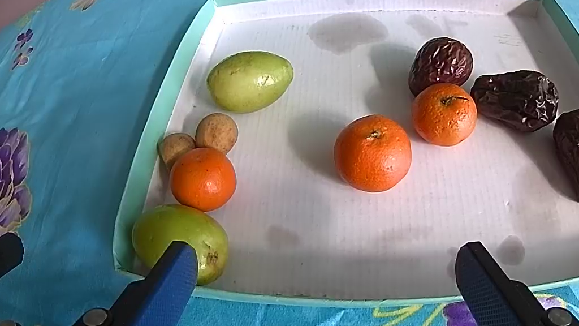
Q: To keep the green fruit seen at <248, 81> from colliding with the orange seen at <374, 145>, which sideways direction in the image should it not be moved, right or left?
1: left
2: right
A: 2
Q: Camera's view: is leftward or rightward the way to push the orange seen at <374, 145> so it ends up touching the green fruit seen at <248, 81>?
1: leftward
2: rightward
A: 1
